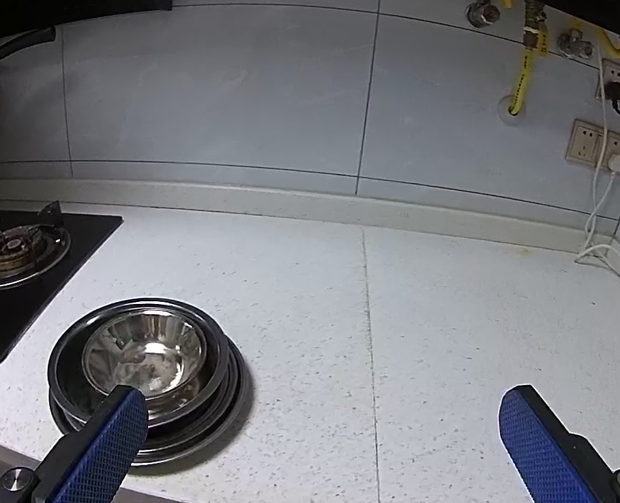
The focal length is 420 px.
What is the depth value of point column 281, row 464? ~32.8 cm
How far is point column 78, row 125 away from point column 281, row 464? ~71.7 cm
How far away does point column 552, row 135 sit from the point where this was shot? ~65.4 cm
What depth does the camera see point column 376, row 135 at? ~69.0 cm
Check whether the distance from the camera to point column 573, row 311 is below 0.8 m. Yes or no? yes
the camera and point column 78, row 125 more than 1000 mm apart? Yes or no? no
